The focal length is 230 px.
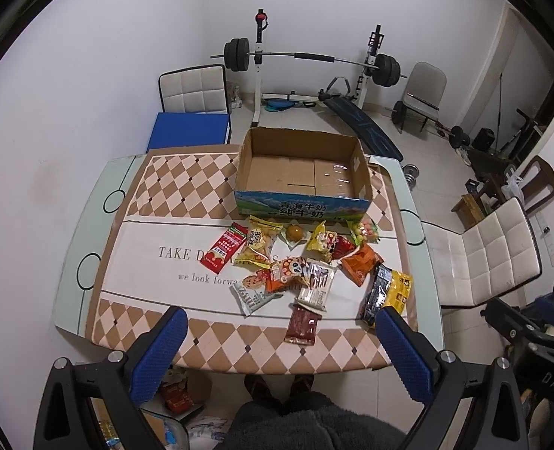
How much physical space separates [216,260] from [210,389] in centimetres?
95.2

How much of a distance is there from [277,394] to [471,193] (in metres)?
2.554

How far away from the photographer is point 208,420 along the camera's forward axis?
82.1 centimetres

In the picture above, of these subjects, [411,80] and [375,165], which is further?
[411,80]

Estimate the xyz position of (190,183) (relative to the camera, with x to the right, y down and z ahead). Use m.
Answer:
(-0.285, -0.140, 0.720)

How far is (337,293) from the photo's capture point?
0.572 m

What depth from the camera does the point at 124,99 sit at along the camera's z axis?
78.5 centimetres

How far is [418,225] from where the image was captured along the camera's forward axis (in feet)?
2.191

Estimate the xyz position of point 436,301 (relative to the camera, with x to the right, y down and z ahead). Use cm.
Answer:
(49.2, 22.5, 55.3)

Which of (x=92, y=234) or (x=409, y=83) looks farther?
(x=409, y=83)

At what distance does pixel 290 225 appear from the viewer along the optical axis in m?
0.649

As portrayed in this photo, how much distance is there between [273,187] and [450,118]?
3.026m

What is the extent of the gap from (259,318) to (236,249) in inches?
7.72

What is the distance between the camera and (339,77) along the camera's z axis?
1.934m

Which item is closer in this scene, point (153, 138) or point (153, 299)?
point (153, 299)

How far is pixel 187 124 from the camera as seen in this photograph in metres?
1.156

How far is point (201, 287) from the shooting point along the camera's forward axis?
1.835ft

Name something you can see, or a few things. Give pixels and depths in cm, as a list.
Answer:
- table [92, 255]: 57.6 cm
- cardboard box [303, 207]: 60.8 cm
